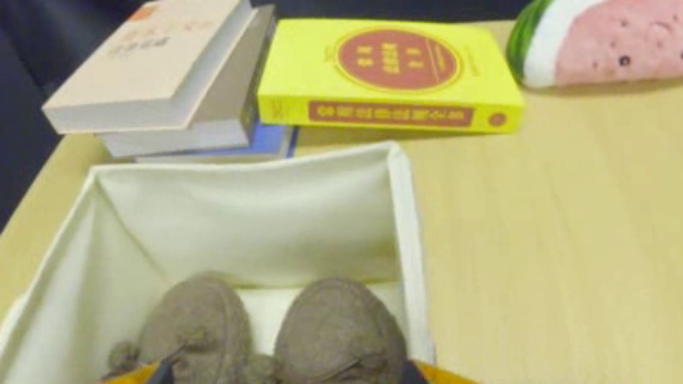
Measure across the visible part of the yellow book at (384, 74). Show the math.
Actual size ≈ 26.3 cm
Opposite edges: (264, 69), (514, 80)
Apparent size = √((514 - 264)² + (80 - 69)²) = 250 px
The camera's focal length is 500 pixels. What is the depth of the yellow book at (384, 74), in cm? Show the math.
Distance = focal length · actual size / apparent size = 500 · 26.3 / 250 = 52.6 cm
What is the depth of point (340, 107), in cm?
47.3
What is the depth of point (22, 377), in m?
0.191
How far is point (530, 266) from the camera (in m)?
0.350
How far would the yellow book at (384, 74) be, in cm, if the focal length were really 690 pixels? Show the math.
Distance = focal length · actual size / apparent size = 690 · 26.3 / 250 = 72.6 cm
